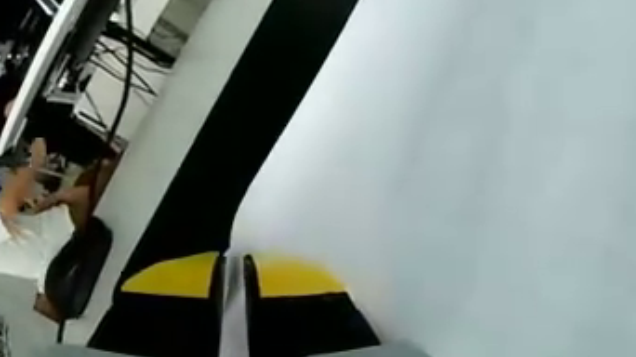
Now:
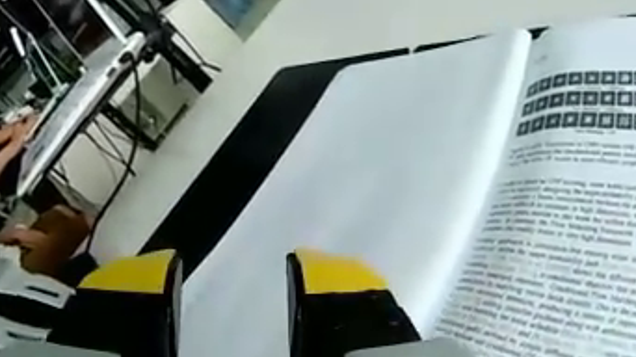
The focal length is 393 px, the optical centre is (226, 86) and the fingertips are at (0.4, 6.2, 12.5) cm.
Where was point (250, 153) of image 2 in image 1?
[302, 21]
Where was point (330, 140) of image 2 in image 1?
out of view
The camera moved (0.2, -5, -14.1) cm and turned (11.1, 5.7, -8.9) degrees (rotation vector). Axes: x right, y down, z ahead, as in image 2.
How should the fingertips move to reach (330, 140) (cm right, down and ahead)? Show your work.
Match in image 1: out of view, so can't triangulate
Estimated depth ≈ 27.0 cm
Right of the camera ≈ 7.3 cm
Down from the camera ≈ 3.9 cm
Offset = (right, down, depth) - fingertips = (7.3, 3.9, 27.0) - (0.4, 6.2, 12.5) = (6.9, -2.3, 14.5) cm
Between the fingers? no
